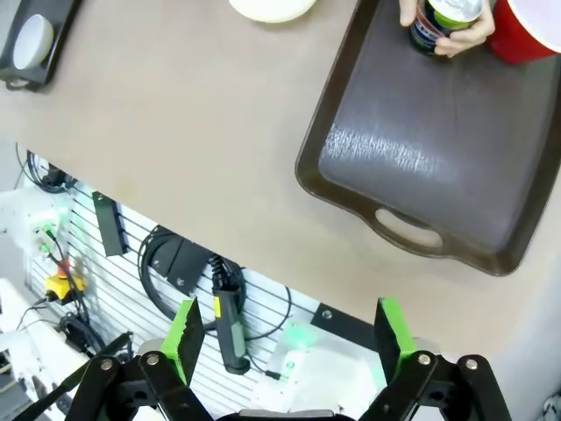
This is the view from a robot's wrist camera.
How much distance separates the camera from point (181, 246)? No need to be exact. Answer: roughly 582mm
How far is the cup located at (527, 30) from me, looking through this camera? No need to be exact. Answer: roughly 181mm
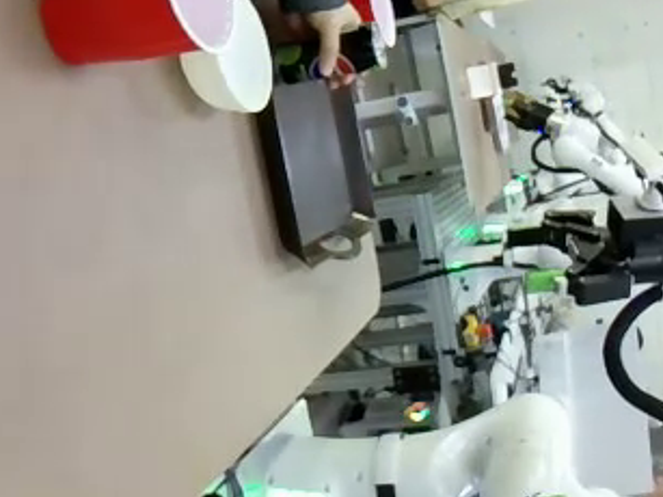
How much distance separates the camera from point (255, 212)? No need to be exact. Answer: roughly 819mm
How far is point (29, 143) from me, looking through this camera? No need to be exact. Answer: roughly 490mm
